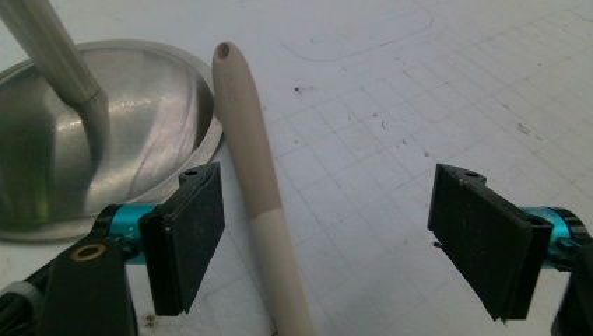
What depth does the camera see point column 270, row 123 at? 18.0 cm
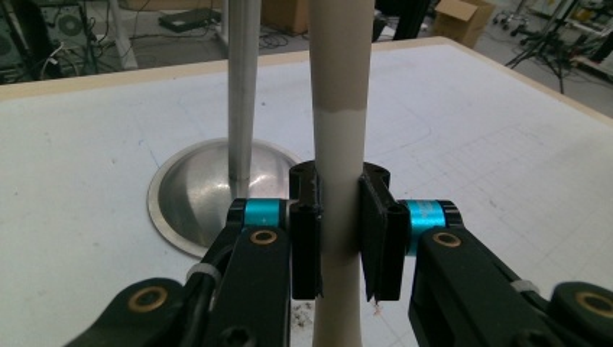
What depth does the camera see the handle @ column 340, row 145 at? 8.6 cm
